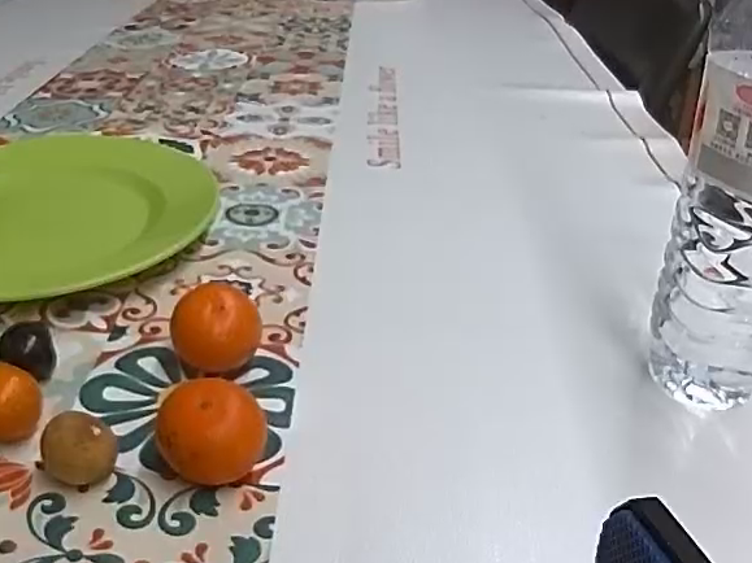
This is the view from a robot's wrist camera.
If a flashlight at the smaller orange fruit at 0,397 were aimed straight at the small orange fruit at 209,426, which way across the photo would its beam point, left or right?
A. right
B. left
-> A
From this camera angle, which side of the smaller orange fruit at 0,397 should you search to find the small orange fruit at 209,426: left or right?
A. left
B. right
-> B
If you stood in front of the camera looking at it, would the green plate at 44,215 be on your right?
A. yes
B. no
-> A
